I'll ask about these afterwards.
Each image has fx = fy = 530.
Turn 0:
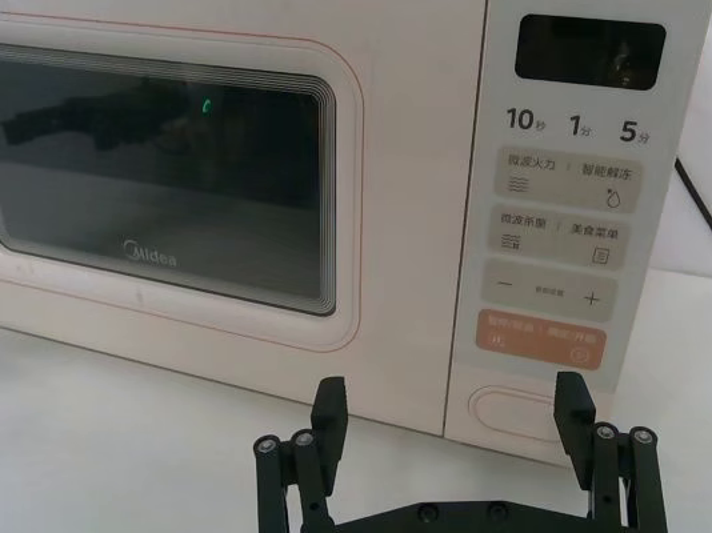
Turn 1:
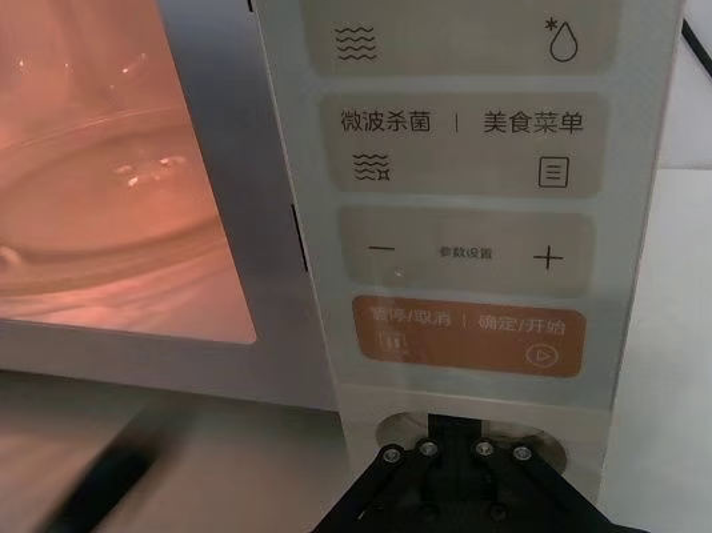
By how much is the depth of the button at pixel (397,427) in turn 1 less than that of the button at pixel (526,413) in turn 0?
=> 0.105 m
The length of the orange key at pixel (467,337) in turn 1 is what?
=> ~0.058 m
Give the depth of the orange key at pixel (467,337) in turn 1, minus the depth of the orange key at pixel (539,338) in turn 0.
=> -0.105 m
